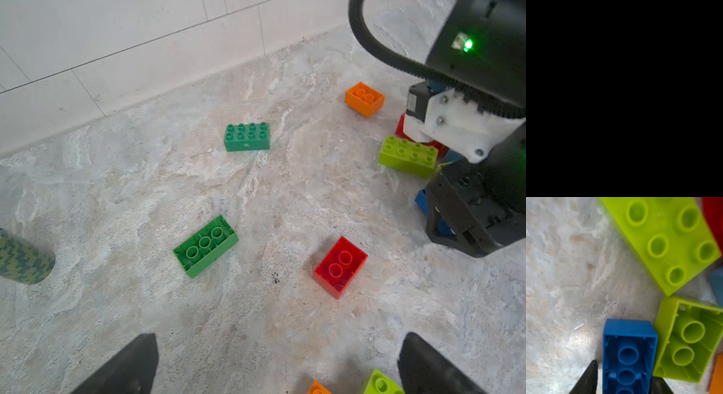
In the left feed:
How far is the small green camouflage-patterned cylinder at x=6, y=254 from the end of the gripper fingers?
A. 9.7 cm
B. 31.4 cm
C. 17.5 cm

B. 31.4 cm

